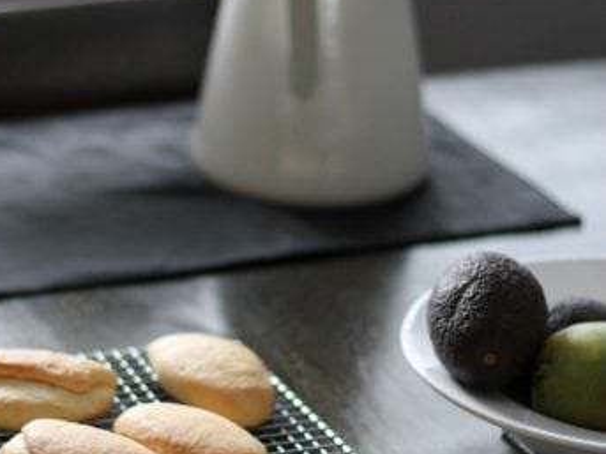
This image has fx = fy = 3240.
distance from camera to the black fabric mat @ 154,204? 2.12 metres
Camera distance of the dark avocado @ 486,318? 1.71 metres
What depth does the camera see the white ceramic pitcher at? 2.07 metres
What's the distance from my viewpoint to the spot at 221,212? 2.10 metres
Ranking the spot at 0,308 and the spot at 589,87 by distance from the camera, which comes out farther? The spot at 589,87
how far away is the black fabric mat @ 154,204 from the dark avocado @ 486,318 0.45 metres
